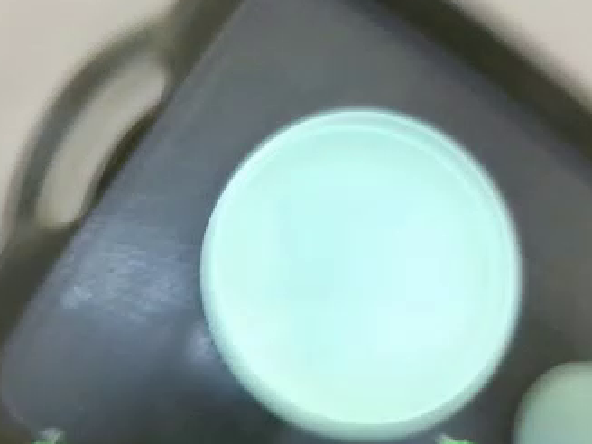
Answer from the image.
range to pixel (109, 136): 26.5 cm.
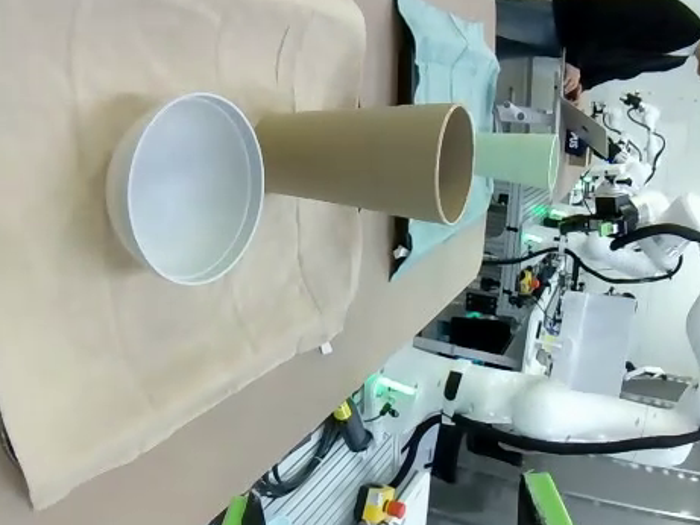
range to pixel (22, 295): 27.8 cm.
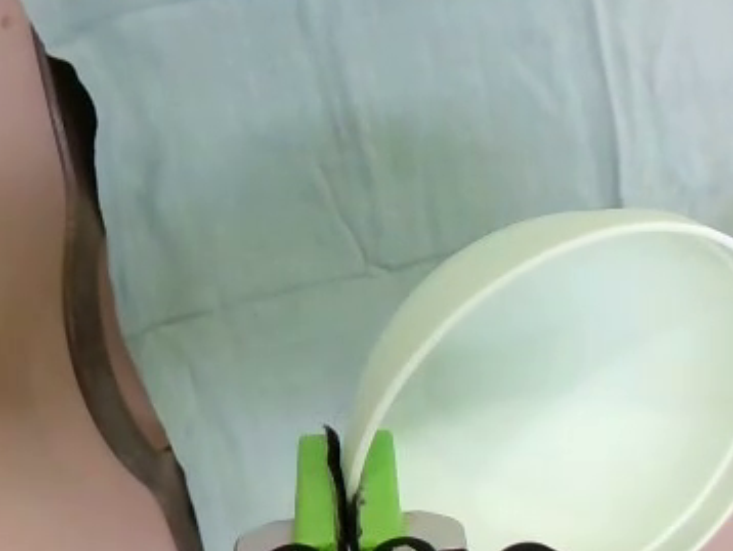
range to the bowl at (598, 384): 18.8 cm.
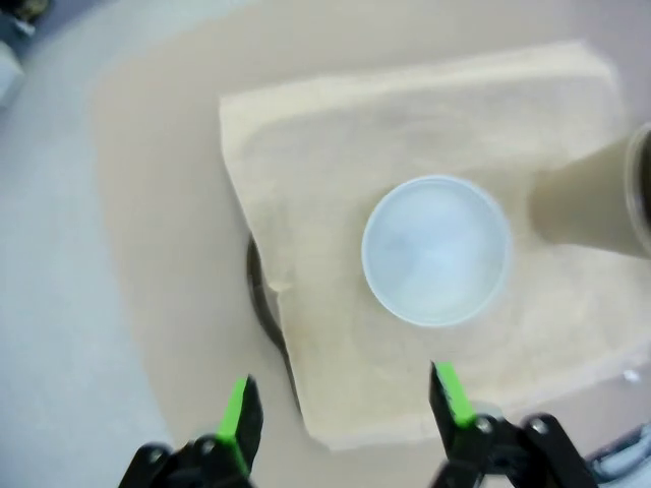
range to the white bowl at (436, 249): 30.3 cm.
